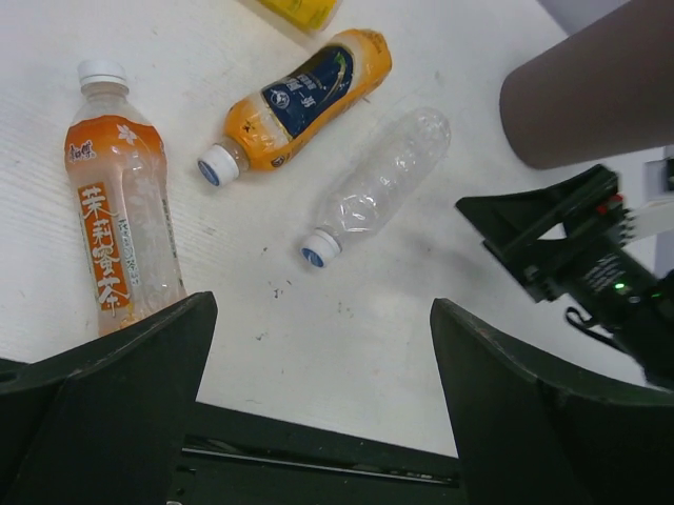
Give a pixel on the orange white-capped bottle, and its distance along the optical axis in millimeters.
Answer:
(117, 225), 265 millimeters

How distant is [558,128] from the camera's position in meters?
0.523

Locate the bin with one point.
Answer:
(590, 100)

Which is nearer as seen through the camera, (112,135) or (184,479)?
(112,135)

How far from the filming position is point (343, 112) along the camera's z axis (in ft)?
1.314

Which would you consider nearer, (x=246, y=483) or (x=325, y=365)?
(x=246, y=483)

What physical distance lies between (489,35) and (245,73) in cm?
38.6

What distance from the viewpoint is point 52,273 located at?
29.5 cm

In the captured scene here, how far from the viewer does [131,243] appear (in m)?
0.266

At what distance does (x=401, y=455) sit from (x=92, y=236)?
0.373 m

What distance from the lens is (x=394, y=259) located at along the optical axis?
45.9 centimetres

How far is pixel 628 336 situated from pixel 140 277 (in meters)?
0.352

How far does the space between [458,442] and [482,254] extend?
0.451 metres

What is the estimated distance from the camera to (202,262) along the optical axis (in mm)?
351

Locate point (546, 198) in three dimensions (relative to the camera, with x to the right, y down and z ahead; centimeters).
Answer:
(16.9, -4.7, 32.9)

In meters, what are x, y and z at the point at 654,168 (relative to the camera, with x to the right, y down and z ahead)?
(0.261, -0.072, 0.334)

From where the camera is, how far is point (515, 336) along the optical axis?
1.832ft

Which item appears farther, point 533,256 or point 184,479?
point 533,256

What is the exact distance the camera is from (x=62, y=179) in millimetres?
303
